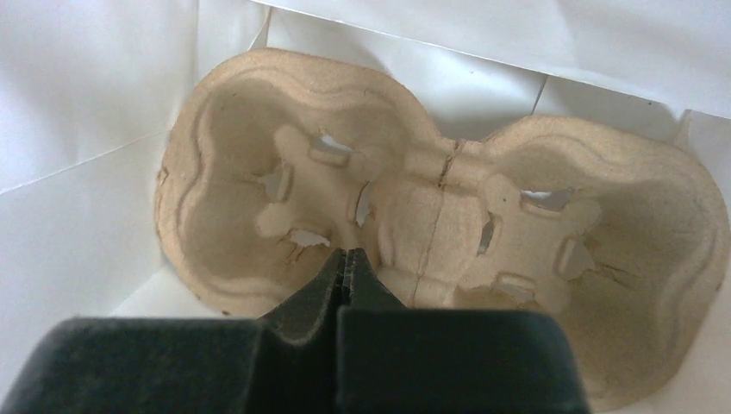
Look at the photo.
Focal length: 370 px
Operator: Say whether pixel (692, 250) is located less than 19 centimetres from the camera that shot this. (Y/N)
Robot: Y
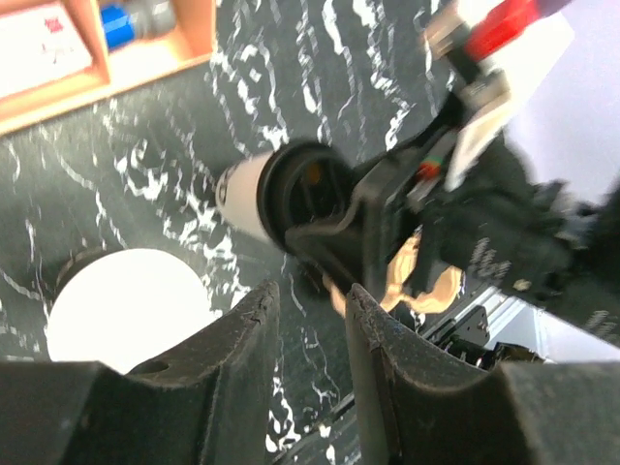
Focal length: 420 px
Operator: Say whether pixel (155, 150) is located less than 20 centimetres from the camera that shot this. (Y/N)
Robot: N
